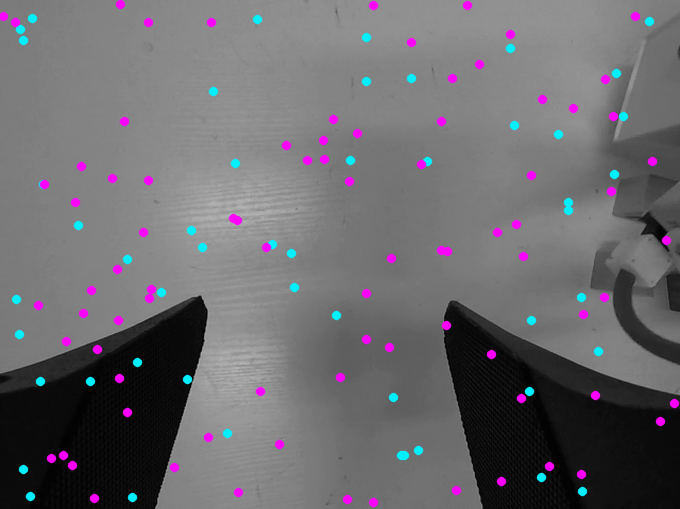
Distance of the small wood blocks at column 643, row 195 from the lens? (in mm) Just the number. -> 307
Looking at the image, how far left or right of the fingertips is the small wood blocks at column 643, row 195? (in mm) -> 232 right
